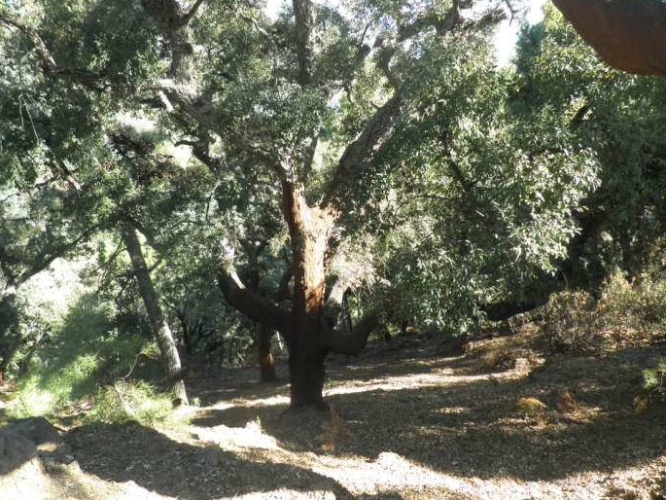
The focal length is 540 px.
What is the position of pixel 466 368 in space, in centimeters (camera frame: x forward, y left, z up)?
(1255, -309, -274)

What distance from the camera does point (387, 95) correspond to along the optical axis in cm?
1166

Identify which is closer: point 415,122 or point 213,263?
point 415,122

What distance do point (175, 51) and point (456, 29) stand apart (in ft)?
13.8

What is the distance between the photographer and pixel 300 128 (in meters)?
7.53

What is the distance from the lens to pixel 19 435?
4.94 m

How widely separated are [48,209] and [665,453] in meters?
12.2

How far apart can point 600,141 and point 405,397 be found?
5.92 m

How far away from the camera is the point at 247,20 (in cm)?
1031

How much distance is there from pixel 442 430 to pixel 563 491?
264cm

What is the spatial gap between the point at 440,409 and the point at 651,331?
4291 mm

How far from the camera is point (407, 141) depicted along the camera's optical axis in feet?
21.9

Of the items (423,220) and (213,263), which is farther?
(213,263)

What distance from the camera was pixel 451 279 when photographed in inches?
245

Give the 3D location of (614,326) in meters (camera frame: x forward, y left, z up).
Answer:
(10.57, -5.51, -1.49)

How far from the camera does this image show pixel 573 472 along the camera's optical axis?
5692 mm

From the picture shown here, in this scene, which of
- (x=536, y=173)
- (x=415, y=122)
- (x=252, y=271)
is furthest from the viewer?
(x=252, y=271)

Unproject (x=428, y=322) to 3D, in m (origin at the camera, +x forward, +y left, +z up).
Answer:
(6.30, -1.11, -0.84)

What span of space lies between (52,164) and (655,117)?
9352mm

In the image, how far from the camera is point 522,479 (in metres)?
5.77

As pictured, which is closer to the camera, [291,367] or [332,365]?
[291,367]

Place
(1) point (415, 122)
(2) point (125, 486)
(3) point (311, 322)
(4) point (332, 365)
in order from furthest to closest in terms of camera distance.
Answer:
(4) point (332, 365), (3) point (311, 322), (1) point (415, 122), (2) point (125, 486)

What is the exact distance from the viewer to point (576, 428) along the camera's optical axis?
22.6 ft
